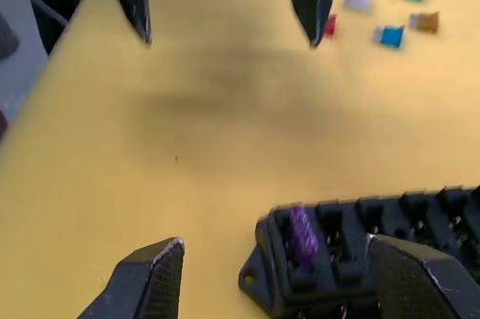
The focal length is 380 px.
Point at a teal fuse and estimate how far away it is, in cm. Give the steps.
Position in the image: (390, 36)
Opposite edges: (373, 31), (402, 37)
Size in pixels = √((402 − 373)² + (37 − 31)²) = 30 px
Actual size ≈ 2.0 cm
Depth = focal length × actual size ÷ size in pixels = 380 × 2.0 ÷ 30 = 25.3 cm
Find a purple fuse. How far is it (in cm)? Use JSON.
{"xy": [304, 239], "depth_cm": 13.5}
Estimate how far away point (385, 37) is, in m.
0.253
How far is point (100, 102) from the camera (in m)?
0.207
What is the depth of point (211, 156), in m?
0.188
